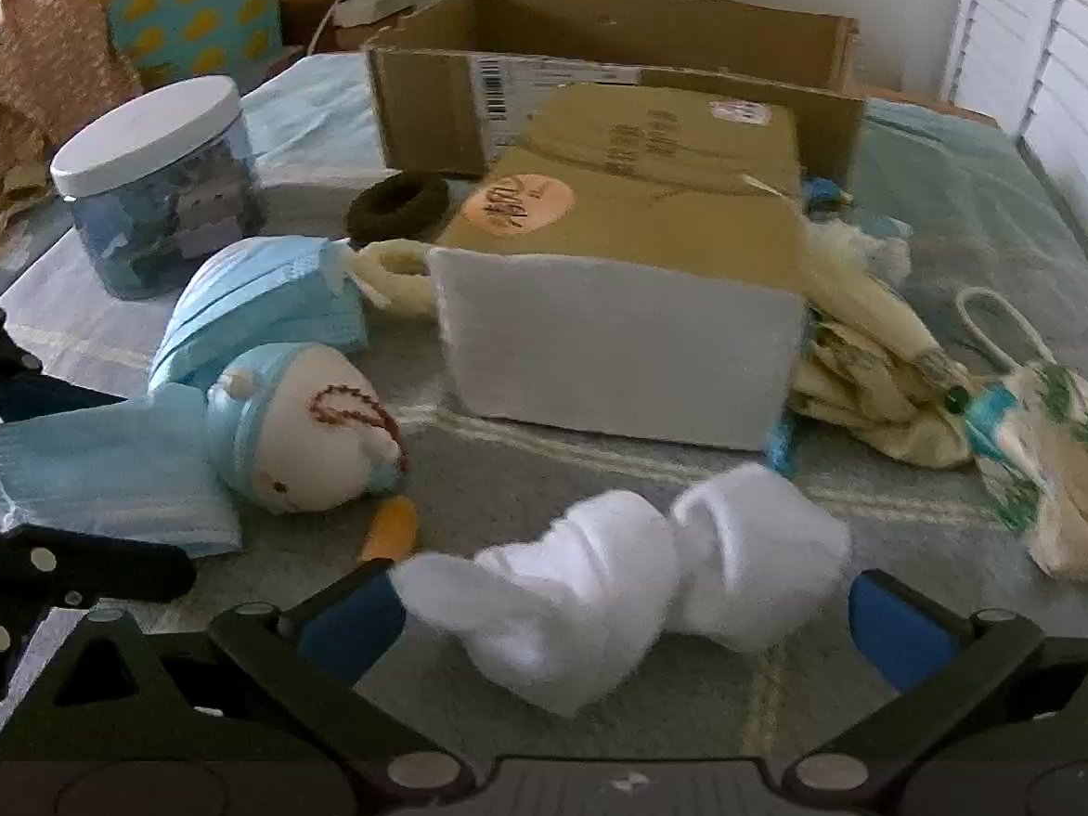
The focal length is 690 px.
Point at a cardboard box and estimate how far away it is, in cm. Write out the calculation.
Location: (619, 286)
Edges: (441, 238), (800, 279)
Size in the image = √((800 − 441)² + (279 − 238)²) = 361 px
True size ≈ 9.0 cm
Depth = focal length × true size / size in the image = 690 × 9.0 / 361 = 17.2 cm
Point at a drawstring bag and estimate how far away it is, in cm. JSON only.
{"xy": [1068, 471], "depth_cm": 15.5}
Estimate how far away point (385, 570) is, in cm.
12.1
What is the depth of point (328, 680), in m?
0.07
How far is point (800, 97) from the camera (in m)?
0.24
